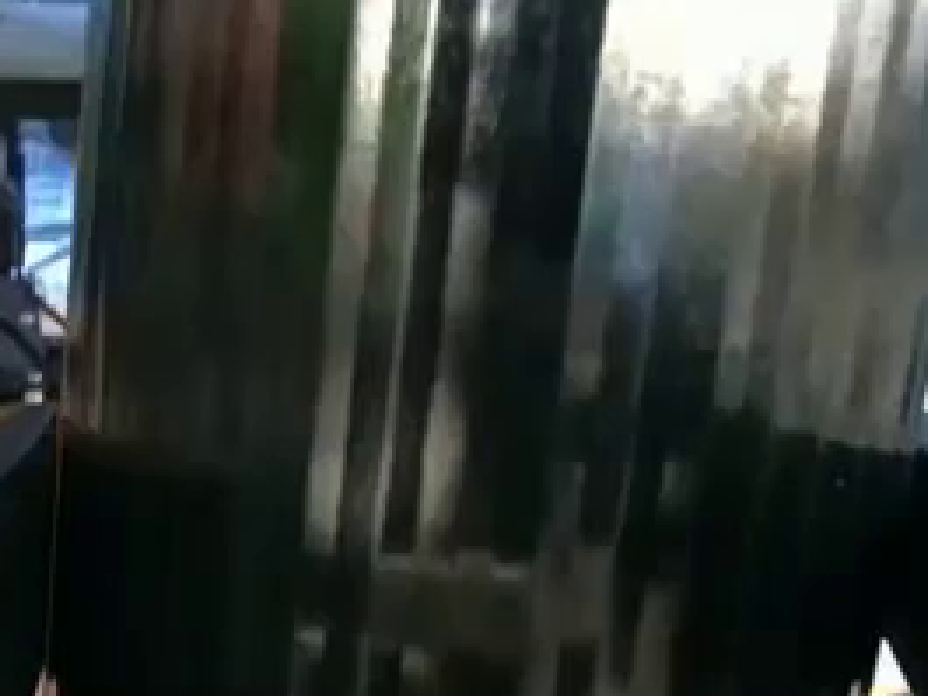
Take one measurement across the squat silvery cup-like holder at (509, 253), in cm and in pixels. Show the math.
Actual size ≈ 6.3 cm
Edges: (71, 314), (922, 390)
Apparent size = √((922 - 71)² + (390 - 314)²) = 854 px
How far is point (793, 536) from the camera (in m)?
0.076
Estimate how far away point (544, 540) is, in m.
0.071
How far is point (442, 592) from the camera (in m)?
0.072
